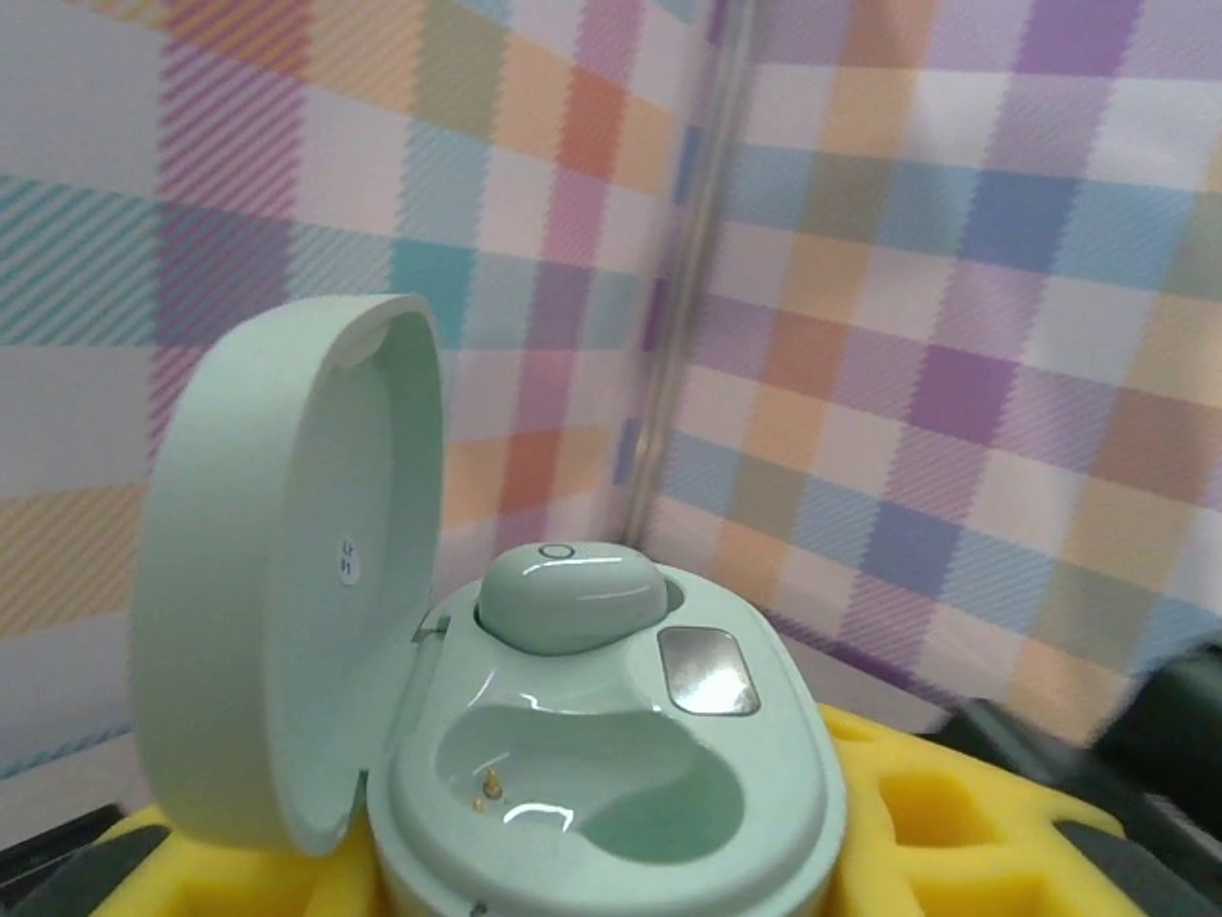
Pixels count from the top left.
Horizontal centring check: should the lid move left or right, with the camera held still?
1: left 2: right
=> 2
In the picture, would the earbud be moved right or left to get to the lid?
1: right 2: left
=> 2
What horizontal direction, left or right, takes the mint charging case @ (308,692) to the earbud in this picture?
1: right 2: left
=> 1
